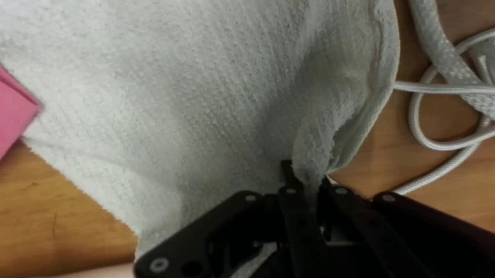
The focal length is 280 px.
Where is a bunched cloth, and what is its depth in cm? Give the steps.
Pixel: (173, 96)
Edge pixels: (27, 128), (371, 128)
Span in the image = 371 − 27 = 344 px
Physical span ≈ 20.7 cm
Distance from the camera = focal length × physical span / span in the image = 280 × 20.7 / 344 = 16.8 cm
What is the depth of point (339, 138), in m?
0.178
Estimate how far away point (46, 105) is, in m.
0.167
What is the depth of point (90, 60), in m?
0.164
